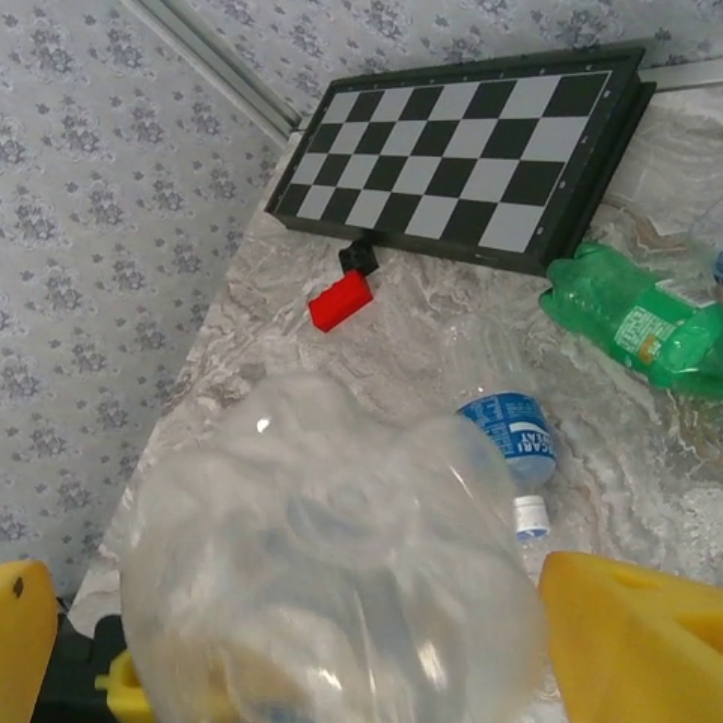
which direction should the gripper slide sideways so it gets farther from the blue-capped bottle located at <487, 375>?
Left
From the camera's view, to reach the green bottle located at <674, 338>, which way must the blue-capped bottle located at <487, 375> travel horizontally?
Right
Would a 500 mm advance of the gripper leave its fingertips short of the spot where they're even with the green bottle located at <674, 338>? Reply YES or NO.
NO
